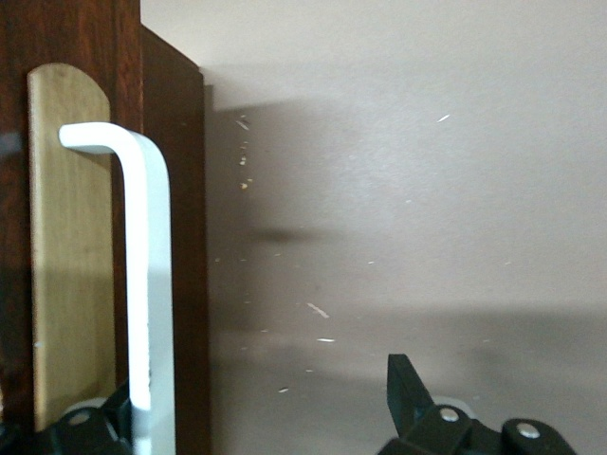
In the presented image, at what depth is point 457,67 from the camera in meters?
0.229

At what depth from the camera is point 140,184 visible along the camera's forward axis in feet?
0.376

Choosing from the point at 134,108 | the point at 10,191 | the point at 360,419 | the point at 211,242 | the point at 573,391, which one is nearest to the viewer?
the point at 10,191

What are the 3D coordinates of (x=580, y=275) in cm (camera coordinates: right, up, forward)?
(15.9, -2.5, 21.1)

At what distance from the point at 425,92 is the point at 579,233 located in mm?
124

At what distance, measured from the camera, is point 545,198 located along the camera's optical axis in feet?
0.708

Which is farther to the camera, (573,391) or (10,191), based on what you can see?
(573,391)

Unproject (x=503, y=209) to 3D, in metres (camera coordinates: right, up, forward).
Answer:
(0.120, 0.013, 0.223)

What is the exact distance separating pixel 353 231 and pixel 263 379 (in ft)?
0.422

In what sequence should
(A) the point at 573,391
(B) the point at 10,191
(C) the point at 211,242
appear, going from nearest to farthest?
(B) the point at 10,191, (A) the point at 573,391, (C) the point at 211,242

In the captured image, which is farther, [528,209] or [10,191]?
[528,209]

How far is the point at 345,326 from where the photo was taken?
253mm

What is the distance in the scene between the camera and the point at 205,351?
0.880 feet

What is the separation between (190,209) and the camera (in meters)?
0.253

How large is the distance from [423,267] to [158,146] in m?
0.181

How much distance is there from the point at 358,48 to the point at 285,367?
22.9 centimetres

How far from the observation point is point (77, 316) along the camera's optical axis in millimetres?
129

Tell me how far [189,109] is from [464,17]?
0.188 metres

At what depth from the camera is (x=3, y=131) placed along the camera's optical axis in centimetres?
11.3

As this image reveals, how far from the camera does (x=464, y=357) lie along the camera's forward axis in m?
0.230

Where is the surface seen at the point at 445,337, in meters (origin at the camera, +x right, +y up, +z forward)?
(0.089, -0.068, 0.234)

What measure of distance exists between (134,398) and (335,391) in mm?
169

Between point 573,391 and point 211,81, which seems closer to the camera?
point 573,391
